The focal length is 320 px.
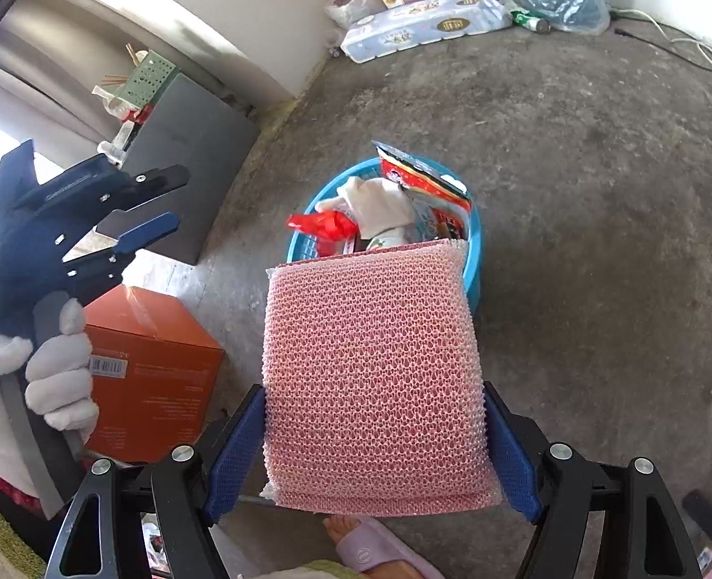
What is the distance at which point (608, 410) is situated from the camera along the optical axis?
328mm

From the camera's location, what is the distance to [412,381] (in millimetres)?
97

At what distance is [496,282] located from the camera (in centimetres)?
47.5

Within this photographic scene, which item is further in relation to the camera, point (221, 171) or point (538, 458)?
point (221, 171)

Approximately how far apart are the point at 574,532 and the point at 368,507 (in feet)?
0.230

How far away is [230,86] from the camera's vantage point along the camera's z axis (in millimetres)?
917

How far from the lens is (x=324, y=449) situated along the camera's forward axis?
0.096m

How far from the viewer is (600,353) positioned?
358 millimetres

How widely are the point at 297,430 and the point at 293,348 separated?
0.030 metres

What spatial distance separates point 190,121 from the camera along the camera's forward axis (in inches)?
31.14

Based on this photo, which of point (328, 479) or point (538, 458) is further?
point (328, 479)

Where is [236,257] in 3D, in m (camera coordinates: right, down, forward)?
(-0.347, -0.096, 0.866)

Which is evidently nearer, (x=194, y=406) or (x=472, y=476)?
(x=472, y=476)

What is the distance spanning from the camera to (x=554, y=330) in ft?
1.334

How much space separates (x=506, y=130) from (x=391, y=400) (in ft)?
2.055

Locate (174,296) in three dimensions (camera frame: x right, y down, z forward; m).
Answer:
(-0.685, 0.015, 1.050)

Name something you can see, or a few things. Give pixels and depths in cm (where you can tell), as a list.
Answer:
- pink mesh scouring sponge (372, 377)
- flat red packet (425, 180): 31.5 cm

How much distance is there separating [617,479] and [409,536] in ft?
1.761
